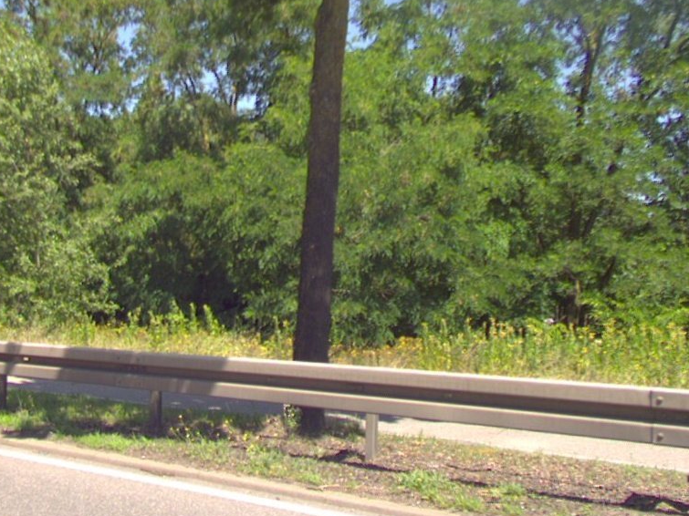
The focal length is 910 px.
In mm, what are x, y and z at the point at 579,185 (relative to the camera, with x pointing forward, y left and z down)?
(19246, -4410, -1380)

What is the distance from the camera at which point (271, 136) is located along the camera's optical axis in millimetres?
19835

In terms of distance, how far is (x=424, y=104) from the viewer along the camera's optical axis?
20556 mm

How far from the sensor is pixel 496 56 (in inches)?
741

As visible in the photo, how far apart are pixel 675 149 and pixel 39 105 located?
42.1 ft

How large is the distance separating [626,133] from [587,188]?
1507 mm

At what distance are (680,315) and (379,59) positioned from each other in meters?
7.34

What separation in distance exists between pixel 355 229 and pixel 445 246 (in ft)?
5.08

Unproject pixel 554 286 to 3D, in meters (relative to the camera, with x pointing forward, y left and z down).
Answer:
(19.91, -4.08, 0.56)

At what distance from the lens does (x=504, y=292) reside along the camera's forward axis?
16.7m

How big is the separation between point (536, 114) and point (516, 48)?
1514mm

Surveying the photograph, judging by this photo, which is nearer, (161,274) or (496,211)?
(496,211)

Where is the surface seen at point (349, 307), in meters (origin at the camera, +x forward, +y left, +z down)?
(15.96, -0.02, 0.82)

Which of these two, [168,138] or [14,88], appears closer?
[14,88]

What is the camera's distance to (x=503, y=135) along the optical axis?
61.5ft

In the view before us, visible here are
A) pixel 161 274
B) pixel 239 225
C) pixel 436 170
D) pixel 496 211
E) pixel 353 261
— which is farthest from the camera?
pixel 161 274

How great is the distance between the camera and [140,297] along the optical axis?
77.4ft

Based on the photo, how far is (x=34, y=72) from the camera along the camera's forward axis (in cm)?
1917

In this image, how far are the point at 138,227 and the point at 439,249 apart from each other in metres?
9.60

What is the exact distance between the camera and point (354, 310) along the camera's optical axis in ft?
52.0

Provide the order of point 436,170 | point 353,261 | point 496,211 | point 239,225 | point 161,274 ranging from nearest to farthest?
point 353,261 → point 436,170 → point 496,211 → point 239,225 → point 161,274

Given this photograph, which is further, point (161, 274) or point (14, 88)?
point (161, 274)

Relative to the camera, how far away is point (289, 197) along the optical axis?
17.6 metres
